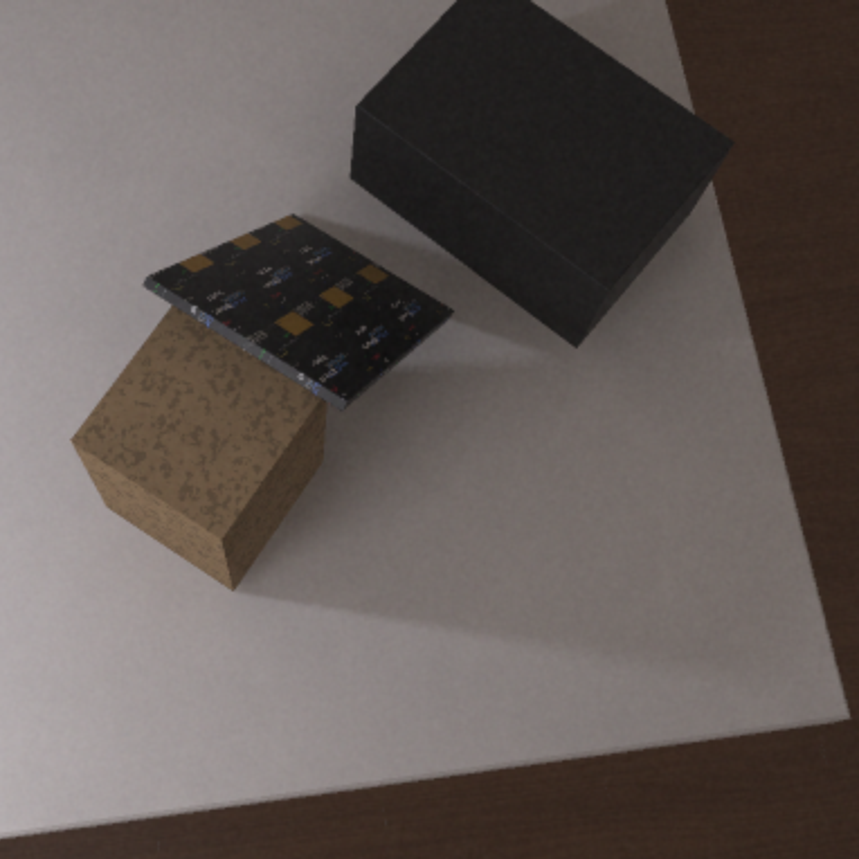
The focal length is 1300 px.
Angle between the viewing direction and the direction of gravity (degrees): 19
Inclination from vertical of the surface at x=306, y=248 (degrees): 42
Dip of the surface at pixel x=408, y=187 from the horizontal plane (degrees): 90
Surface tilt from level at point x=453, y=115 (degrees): 0
